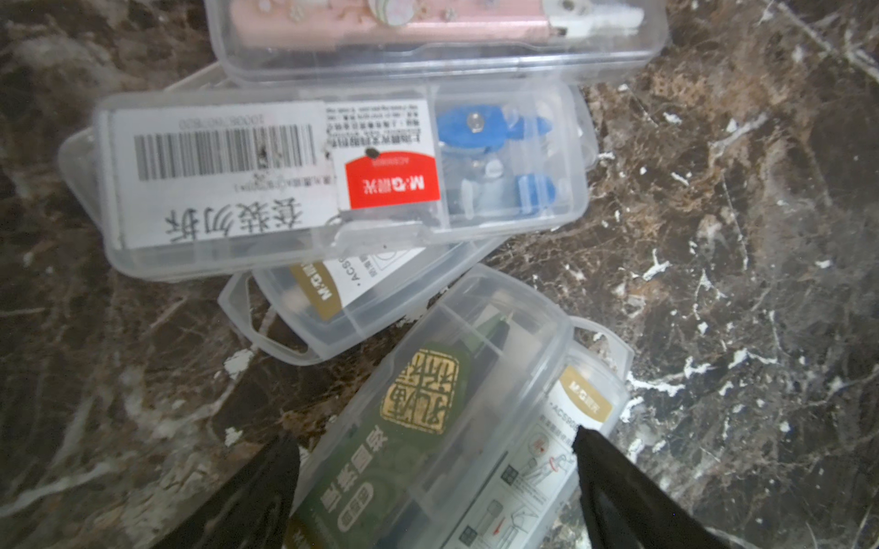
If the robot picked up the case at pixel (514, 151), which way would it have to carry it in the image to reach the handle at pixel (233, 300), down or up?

down

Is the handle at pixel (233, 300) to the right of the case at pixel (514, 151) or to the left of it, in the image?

left

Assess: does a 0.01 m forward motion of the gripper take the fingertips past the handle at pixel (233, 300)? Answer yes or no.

no

